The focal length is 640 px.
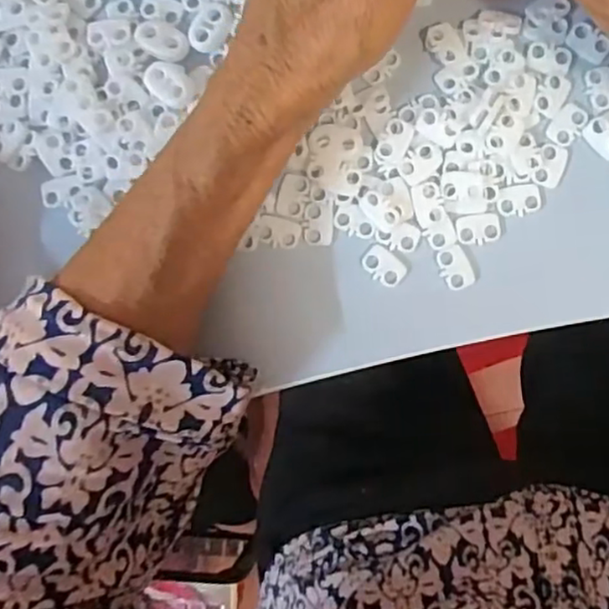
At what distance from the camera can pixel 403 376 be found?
0.481 m

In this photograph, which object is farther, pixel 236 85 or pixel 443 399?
pixel 443 399

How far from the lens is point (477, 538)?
36.9cm

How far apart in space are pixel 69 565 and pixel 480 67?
238 mm

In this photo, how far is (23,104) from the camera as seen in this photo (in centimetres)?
28.8

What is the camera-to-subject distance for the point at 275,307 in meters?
0.278

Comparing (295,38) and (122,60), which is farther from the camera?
(122,60)

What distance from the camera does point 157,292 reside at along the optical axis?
0.770ft

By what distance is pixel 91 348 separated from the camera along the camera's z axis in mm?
232

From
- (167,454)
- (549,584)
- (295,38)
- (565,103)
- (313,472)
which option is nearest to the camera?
(295,38)

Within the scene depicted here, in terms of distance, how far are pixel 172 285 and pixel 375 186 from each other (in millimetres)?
89

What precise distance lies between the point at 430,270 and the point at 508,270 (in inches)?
1.28

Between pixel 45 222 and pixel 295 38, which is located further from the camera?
pixel 45 222

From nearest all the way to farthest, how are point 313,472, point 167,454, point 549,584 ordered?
point 167,454, point 549,584, point 313,472

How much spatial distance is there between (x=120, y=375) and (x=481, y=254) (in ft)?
0.464

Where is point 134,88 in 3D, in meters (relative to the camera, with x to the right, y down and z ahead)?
(-0.070, -0.092, 0.275)

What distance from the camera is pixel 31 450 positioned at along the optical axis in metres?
0.238

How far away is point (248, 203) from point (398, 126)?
72mm

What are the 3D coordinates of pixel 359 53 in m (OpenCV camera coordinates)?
(0.018, -0.081, 0.198)

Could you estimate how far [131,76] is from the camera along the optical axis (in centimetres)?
27.4

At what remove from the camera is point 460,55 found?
0.251 m

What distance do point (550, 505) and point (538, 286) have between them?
16.4 centimetres

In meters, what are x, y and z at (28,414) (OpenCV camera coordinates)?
(-0.087, 0.033, 0.236)
